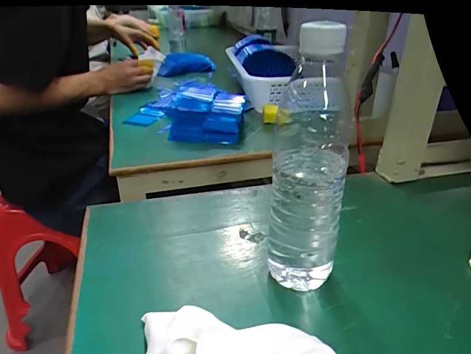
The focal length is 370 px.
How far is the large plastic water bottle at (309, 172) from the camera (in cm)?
32.0
